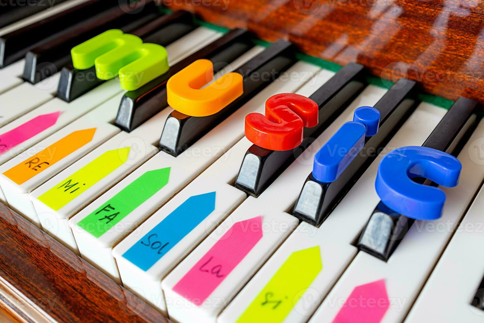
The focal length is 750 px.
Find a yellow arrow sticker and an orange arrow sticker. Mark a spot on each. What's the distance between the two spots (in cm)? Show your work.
Yellow arrow sticker: at (84, 178), depth ~ 30.0 cm
Orange arrow sticker: at (50, 156), depth ~ 31.3 cm
Gap across the image ~ 1.9 cm
Depth gap = 31.3 - 30.0 = 1.3 cm
Distance = sqrt(gap across the image**2 + depth gap**2) = sqrt(1.9**2 + 1.3**2) = 2.3 cm
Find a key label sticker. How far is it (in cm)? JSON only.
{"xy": [124, 202], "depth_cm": 28.8}
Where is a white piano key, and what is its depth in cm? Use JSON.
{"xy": [204, 180], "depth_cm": 29.7}
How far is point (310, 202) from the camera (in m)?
0.278
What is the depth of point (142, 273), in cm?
26.4
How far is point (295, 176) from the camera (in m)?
0.298
